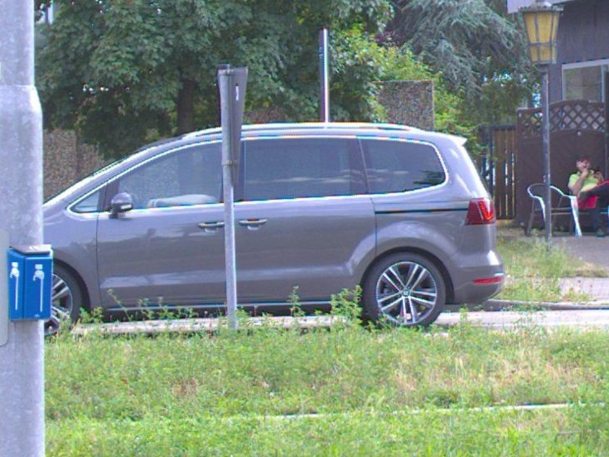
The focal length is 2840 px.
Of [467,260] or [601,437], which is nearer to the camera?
[601,437]

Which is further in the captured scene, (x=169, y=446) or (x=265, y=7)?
(x=265, y=7)

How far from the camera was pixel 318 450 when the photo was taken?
13.1 m

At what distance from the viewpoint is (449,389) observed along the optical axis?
1606cm

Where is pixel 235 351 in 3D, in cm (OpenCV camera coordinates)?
(-43, 76, 1775)

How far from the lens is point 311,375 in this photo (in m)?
16.4

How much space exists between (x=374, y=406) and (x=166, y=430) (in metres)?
1.70

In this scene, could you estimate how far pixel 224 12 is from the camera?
1292 inches

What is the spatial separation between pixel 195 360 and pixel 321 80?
1751 cm

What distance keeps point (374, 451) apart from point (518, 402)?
311cm

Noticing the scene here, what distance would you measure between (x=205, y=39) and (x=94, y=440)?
19.6 m

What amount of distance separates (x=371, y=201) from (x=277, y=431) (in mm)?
9927

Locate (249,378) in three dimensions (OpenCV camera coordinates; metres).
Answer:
(-0.32, 0.86, 16.43)

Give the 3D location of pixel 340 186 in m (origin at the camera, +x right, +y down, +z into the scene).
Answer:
(0.28, -0.33, 22.80)

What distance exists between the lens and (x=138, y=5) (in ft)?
108

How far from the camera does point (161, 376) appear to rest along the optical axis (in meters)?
16.7

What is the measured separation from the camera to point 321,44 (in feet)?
112

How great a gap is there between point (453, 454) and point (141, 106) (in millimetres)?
23201

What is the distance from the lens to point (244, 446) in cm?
1308

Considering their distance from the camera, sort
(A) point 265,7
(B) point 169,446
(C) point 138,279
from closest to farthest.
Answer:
(B) point 169,446 < (C) point 138,279 < (A) point 265,7

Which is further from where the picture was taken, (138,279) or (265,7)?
(265,7)

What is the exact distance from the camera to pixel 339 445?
507 inches

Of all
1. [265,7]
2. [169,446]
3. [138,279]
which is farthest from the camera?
[265,7]
